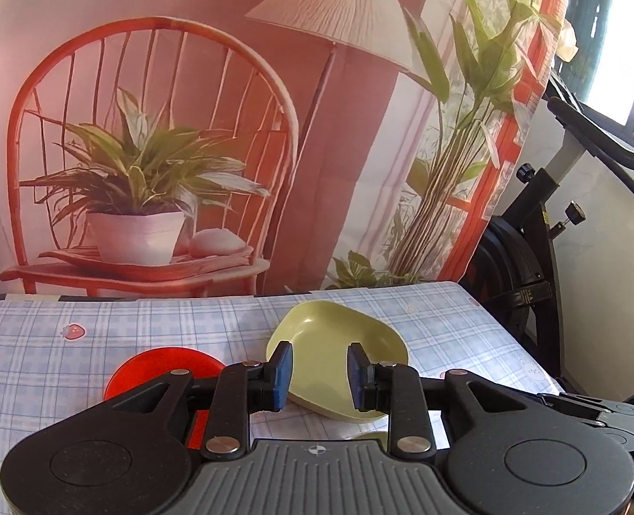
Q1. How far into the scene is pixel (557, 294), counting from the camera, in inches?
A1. 25.1 inches

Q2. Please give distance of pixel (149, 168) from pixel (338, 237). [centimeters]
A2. 34.1 centimeters

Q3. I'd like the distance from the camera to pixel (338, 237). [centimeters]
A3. 58.2 centimeters

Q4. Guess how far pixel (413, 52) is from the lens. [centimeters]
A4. 39.7 centimeters

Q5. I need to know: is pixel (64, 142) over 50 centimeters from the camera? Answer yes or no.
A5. no

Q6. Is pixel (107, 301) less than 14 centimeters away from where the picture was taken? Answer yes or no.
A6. no

